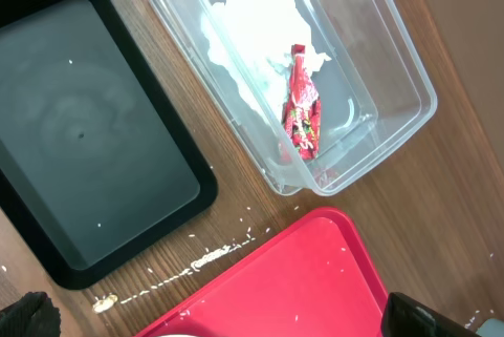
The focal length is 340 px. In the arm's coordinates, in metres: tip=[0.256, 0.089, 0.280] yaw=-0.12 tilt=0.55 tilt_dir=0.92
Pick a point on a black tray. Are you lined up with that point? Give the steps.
Black tray: pixel (56, 114)
Going straight down, the gripper lands at: (139, 221)
Gap right in the image ≈ -0.087 m
Gap up in the image ≈ 0.110 m
Image right, in the arm's axes = (cos(yaw), sin(yaw)) = (cos(-0.12), sin(-0.12)) = (0.993, -0.120)
Image up, in the arm's axes = (-sin(yaw), cos(yaw)) = (0.120, 0.993)
Move = gap right × image right + gap up × image up = -0.087 × (0.993, -0.120) + 0.110 × (0.120, 0.993) = (-0.073, 0.120) m
New position = tip + move = (0.256, 0.089) + (-0.073, 0.120) = (0.183, 0.209) m
Distance to move = √((-0.073)² + 0.120²) = 0.140 m
Lined up (within 0.02 m)? 0.140 ≥ 0.02, so no
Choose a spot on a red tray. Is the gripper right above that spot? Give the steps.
Red tray: pixel (288, 310)
Going straight down, the gripper lands at: (139, 221)
Gap right in the image ≈ 0.186 m
Gap up in the image ≈ -0.116 m
Image right, in the arm's axes = (cos(yaw), sin(yaw)) = (cos(-0.12), sin(-0.12)) = (0.993, -0.120)
Image up, in the arm's axes = (-sin(yaw), cos(yaw)) = (0.120, 0.993)
Move = gap right × image right + gap up × image up = 0.186 × (0.993, -0.120) + (-0.116) × (0.120, 0.993) = (0.171, -0.138) m
New position = tip + move = (0.256, 0.089) + (0.171, -0.138) = (0.427, -0.049) m
Distance to move = √(0.171² + (-0.138)²) = 0.220 m
Lined up (within 0.02 m)? 0.220 ≥ 0.02, so no
